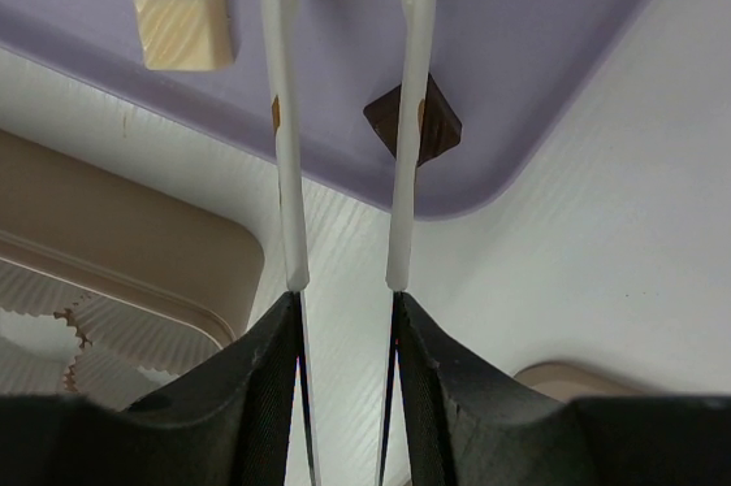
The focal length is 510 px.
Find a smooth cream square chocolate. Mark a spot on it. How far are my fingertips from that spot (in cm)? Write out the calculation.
Where the fingertips would meet: at (344, 297), depth ≈ 14.9 cm
Smooth cream square chocolate: at (181, 17), depth ≈ 15.7 cm
Ahead = object depth − fingertip depth = 15.7 − 14.9 = 0.8 cm
Right of the fingertips ≈ -5.1 cm
Down from the fingertips ≈ -8.6 cm
Straight-line distance = √(ahead² + right² + down²) = √(0.8² + (-5.1)² + (-8.6)²) = 10.0 cm
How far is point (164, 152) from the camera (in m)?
0.201
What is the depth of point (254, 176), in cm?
20.6
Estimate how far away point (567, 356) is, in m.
0.260
